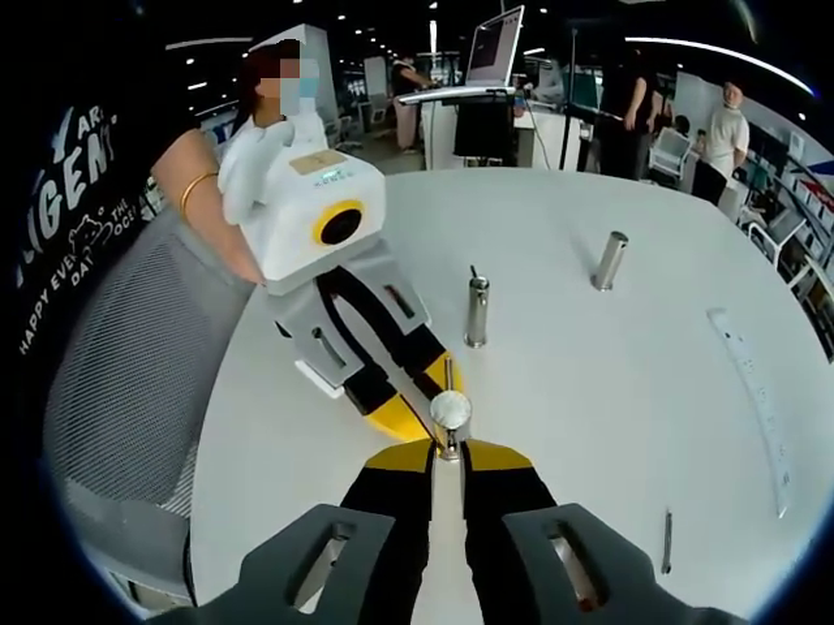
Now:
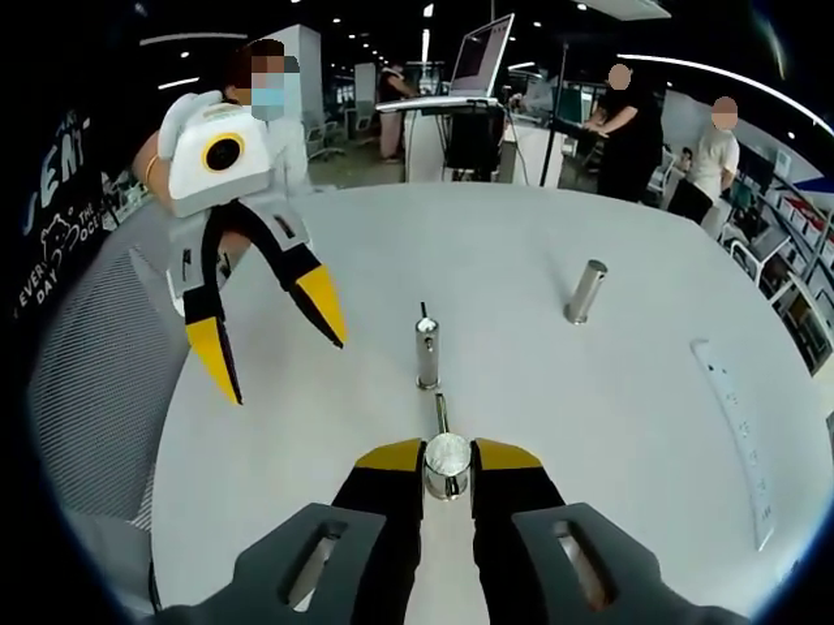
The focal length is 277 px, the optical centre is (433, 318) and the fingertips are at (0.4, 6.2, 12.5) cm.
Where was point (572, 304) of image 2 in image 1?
[598, 274]
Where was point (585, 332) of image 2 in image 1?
[611, 299]
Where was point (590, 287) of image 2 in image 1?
[614, 256]
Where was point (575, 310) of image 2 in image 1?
[601, 279]
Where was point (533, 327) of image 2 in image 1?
[564, 293]
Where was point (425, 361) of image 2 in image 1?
[475, 317]
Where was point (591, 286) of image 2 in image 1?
[614, 255]
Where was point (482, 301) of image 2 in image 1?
[516, 271]
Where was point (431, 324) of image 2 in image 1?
[484, 281]
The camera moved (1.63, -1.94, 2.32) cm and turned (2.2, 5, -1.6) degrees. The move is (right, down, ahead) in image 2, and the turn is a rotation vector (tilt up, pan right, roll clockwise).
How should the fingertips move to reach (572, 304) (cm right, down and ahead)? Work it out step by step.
In image 1: (598, 274)
Lens distortion: too large to triangulate
Depth by eye ≈ 24.3 cm
Right of the camera ≈ 13.4 cm
Down from the camera ≈ -1.4 cm
Offset = (right, down, depth) − fingertips = (13.4, -1.4, 24.3) − (0.4, 6.2, 12.5) = (13.0, -7.6, 11.8) cm
Between the fingers? no
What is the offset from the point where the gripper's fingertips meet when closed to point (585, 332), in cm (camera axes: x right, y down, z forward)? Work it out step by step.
In image 1: (611, 299)
Lens distortion: too large to triangulate
Depth by eye ≈ 23.8 cm
Right of the camera ≈ 14.6 cm
Down from the camera ≈ 1.3 cm
Offset = (right, down, depth) − fingertips = (14.6, 1.3, 23.8) − (0.4, 6.2, 12.5) = (14.2, -4.9, 11.3) cm
Between the fingers? no
